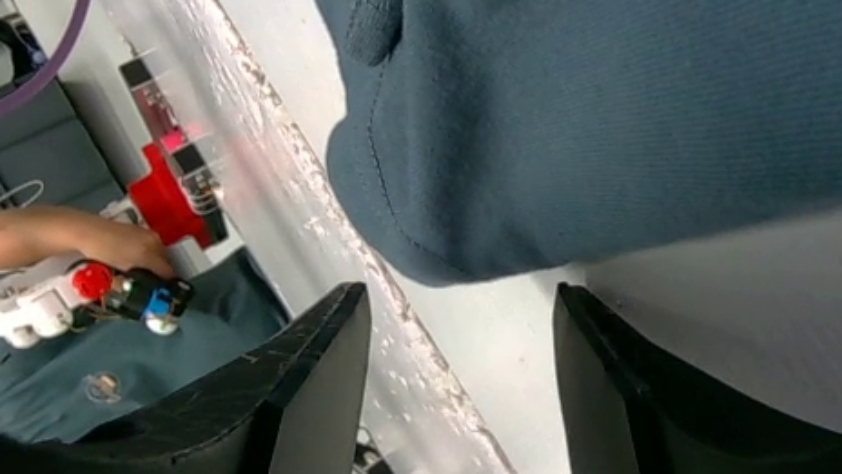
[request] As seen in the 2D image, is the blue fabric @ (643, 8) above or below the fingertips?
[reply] In the 2D image, the blue fabric @ (643, 8) is above the fingertips.
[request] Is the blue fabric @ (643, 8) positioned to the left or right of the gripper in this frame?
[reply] Looks like right.
